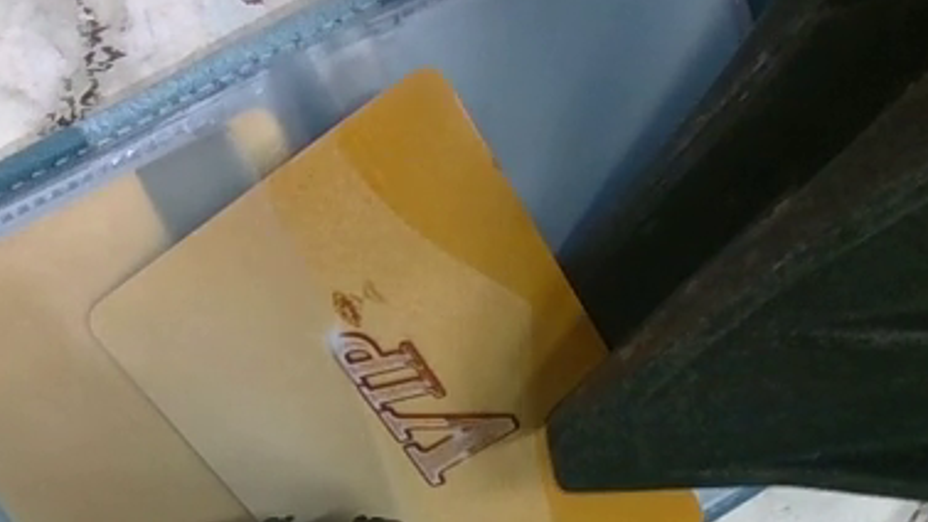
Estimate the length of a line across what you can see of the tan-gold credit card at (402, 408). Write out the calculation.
Actual size: about 5.3 cm
Opposite edges: (255, 513), (570, 290)
Size in pixels = sqrt((570 - 255)^2 + (513 - 290)^2) = 386 px
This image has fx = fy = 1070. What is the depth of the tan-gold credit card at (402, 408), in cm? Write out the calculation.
Distance from the camera = focal length * actual size / size in pixels = 1070 * 5.3 / 386 = 14.7 cm
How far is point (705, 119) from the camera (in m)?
0.134
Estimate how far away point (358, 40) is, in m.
0.140
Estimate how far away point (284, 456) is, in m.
0.147
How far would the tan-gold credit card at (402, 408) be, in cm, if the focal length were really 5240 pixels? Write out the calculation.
Distance from the camera = focal length * actual size / size in pixels = 5240 * 5.3 / 386 = 71.9 cm
